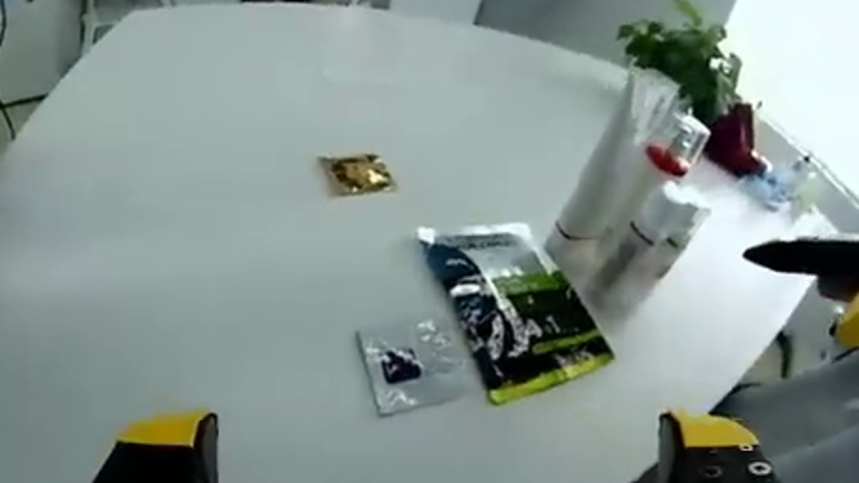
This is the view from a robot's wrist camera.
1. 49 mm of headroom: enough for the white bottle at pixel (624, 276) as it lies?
no
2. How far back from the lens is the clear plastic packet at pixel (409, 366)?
roughly 242 mm
